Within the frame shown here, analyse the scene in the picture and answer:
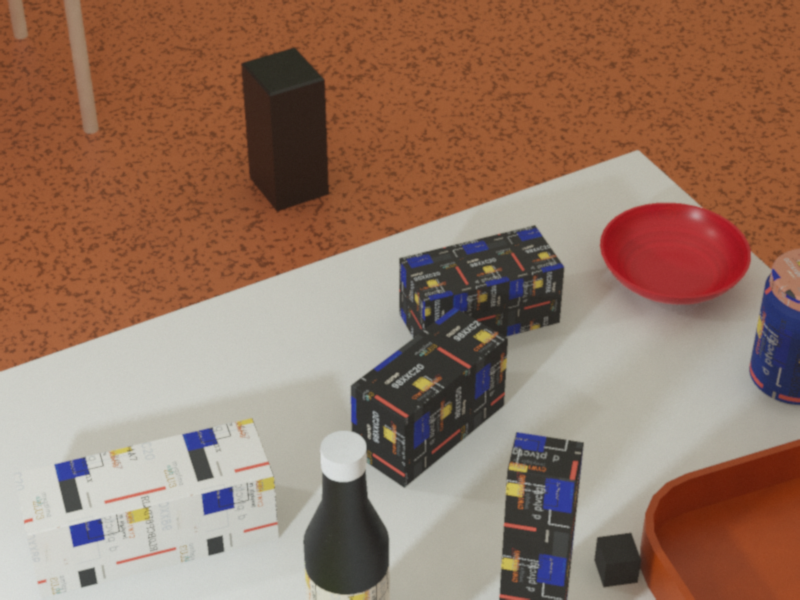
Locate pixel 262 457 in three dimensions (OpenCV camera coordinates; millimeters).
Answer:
(-108, 123, 1300)

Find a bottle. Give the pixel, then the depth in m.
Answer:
(346,529), 1.121 m

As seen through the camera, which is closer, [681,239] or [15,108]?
[681,239]

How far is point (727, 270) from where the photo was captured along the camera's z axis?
5.143 ft

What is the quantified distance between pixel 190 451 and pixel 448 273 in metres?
0.305

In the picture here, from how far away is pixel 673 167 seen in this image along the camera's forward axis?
3.066m

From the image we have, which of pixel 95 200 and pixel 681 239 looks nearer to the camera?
pixel 681 239

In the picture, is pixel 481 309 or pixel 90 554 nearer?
pixel 90 554

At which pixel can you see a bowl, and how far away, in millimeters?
[675,252], 1600 millimeters

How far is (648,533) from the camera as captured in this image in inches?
50.50

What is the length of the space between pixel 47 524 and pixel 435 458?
33.1 centimetres

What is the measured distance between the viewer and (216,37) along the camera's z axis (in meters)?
3.397

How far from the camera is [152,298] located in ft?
9.155

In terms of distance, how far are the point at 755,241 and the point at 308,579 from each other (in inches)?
74.62

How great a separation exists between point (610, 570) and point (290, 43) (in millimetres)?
2251

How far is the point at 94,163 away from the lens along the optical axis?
307.4cm

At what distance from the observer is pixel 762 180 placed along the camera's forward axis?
3036mm

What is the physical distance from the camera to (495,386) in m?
1.418

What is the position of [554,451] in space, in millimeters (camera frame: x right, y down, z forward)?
(106, 104, 1143)
